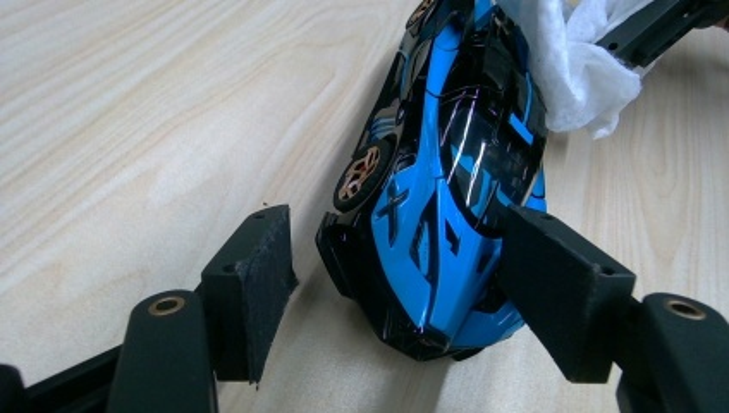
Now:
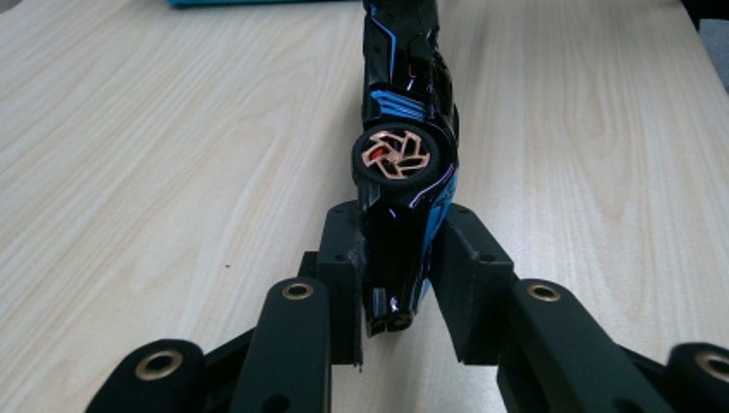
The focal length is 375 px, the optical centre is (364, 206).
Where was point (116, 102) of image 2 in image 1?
out of view
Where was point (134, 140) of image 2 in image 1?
[173, 29]
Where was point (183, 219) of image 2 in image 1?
[220, 136]
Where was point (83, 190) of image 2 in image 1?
[103, 68]
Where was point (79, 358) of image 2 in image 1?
[77, 264]
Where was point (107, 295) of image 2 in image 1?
[119, 198]
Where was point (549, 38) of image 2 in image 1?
hidden
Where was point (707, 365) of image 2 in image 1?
on the gripper
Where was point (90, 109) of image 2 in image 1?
out of view
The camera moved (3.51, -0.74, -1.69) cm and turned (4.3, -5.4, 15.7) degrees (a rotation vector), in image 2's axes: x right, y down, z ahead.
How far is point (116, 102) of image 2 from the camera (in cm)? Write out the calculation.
In image 1: out of view, so can't triangulate
Depth by eye ≈ 21.6 cm
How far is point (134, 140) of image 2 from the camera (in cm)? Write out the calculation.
In image 1: (173, 29)
Lens distortion: small
Corrected for the turn = (173, 29) rotated by (-4.3, 5.4, -15.7) degrees = (186, 118)
Disparity in x = 186 - 134 = 52 px
Pixels from centre = 186 - 364 = -178 px
Depth = (focal length · move right - pixels from centre · move ahead) / disparity = (375 · 3.51 - (-178) · (-1.69)) / 52 = (1316.25 - 300.82) / 52 = 1015.43 / 52 = 19.5 cm
